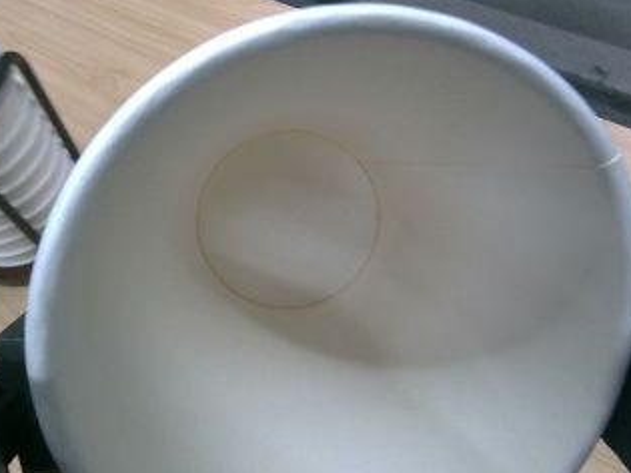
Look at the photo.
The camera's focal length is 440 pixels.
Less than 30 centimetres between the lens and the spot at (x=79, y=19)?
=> No
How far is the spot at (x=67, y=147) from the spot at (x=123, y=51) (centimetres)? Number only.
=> 17.8
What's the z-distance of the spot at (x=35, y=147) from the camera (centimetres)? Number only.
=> 23.1
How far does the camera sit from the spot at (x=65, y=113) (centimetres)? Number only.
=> 36.0
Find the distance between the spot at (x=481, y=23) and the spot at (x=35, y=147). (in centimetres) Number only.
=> 147.1
